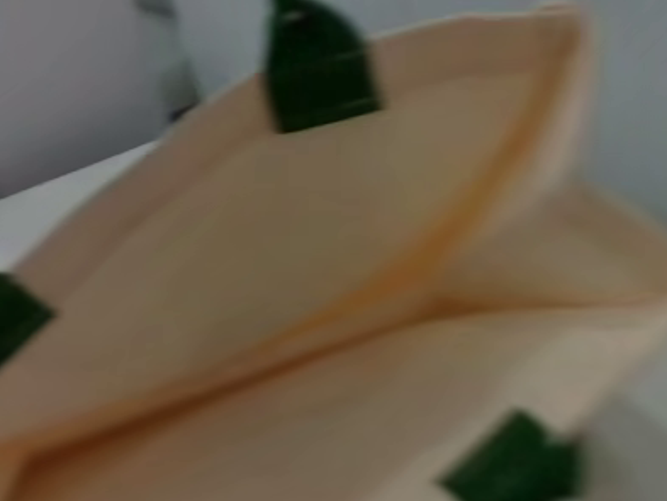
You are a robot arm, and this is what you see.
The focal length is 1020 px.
<question>Please estimate how far pixel (124, 61) lies from pixel (623, 7). [centimetres] Tell me briefly.</question>
<answer>That's roughly 55.4 cm.</answer>
<question>Please estimate how far pixel (657, 435) lies from pixel (107, 39). [centimetres] Tell me briefly.</question>
<answer>That's roughly 66.8 cm.</answer>
<question>Please estimate how far pixel (637, 415) lies from pixel (615, 22). [centimetres] Tell me briefly.</question>
<answer>That's roughly 20.6 cm.</answer>
<question>Check whether the distance from the camera to pixel (657, 435) exceeds 100 cm. (yes/no)</question>
<answer>No.</answer>
<question>How much distance separates the camera from pixel (623, 7)? [centimetres] Tell me briefly.</question>
<answer>Close to 53.3 cm.</answer>
<question>Tell me the distance between the camera and pixel (615, 22). [centimetres] Tell me briefly.</question>
<answer>Looks like 54.2 cm.</answer>
